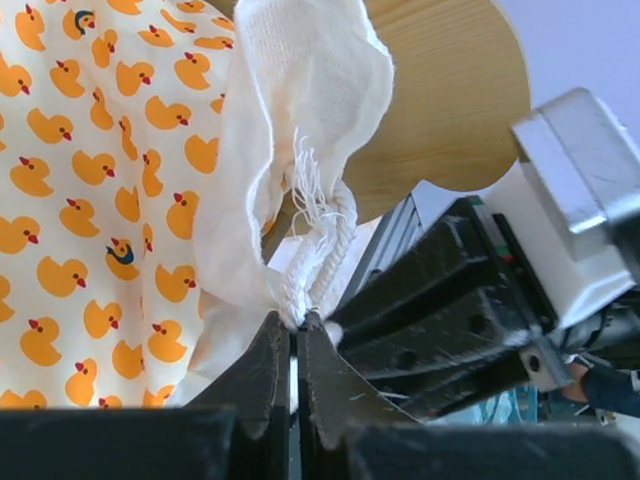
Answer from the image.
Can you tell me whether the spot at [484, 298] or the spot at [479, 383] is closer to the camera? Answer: It's the spot at [484, 298].
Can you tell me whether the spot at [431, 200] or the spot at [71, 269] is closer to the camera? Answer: It's the spot at [71, 269].
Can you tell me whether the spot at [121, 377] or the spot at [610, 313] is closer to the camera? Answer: It's the spot at [121, 377].
